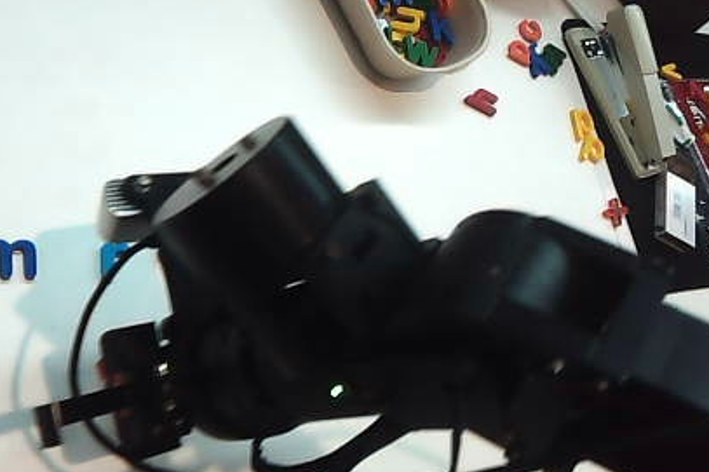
Can u tell how long the stapler is
Report lengths in inches.

5.7 inches

